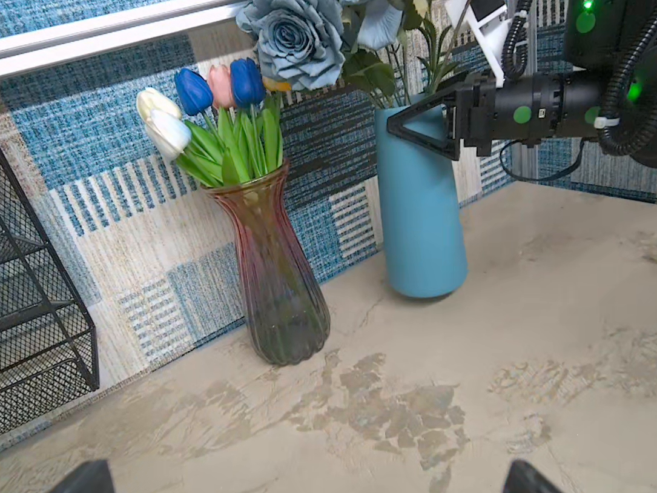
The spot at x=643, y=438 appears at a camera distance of thirty-two centimetres.
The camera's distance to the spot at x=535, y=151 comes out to eighty-one centimetres.
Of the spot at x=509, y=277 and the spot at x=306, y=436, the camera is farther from the spot at x=509, y=277.
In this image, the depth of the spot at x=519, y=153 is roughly eighty-two centimetres.
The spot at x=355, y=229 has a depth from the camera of sixty-nine centimetres.
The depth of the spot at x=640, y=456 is thirty-one centimetres.
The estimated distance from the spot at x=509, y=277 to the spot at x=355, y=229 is twenty-five centimetres.
